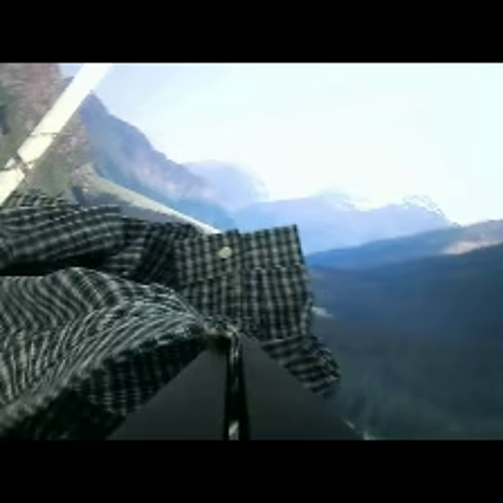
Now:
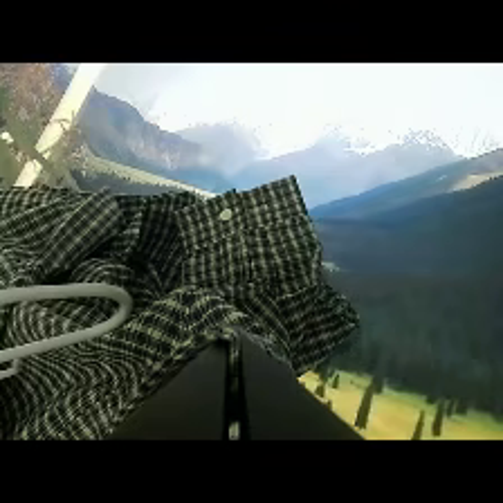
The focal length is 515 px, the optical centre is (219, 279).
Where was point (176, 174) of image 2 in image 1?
[179, 205]
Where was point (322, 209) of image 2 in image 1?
[318, 257]
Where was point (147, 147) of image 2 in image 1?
[152, 174]
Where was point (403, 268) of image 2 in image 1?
[393, 322]
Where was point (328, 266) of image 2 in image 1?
[319, 311]
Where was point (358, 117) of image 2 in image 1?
[360, 173]
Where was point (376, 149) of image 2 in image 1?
[375, 206]
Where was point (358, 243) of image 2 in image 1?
[351, 293]
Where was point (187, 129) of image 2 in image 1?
[194, 162]
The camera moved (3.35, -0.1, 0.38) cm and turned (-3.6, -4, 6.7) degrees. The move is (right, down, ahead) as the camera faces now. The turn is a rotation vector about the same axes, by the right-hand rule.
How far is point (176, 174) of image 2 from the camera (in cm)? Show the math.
Same point in image 1: (179, 205)
Lens distortion: small
With the camera's turn undone = (179, 205) rotated by (3.6, 4, -6.7) degrees = (204, 175)
Shift in x = 204 - 176 = 28 px
Pixels from centre = 204 - 219 = -15 px
Depth = (focal length × move right - pixels from centre × move ahead) / shift = (515 × 3.35 - (-15) × 0.38) / 28 = (1725.25 - (-5.7)) / 28 = 1730.95 / 28 = 61.8 cm
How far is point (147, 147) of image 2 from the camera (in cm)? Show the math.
Same point in image 1: (152, 174)
Lens distortion: small
With the camera's turn undone = (152, 174) rotated by (3.6, 4, -6.7) degrees = (174, 147)
Shift in x = 174 - 147 = 27 px
Pixels from centre = 174 - 219 = -45 px
Depth = (focal length × move right - pixels from centre × move ahead) / shift = (515 × 3.35 - (-45) × 0.38) / 27 = (1725.25 - (-17.1)) / 27 = 1742.35 / 27 = 64.5 cm
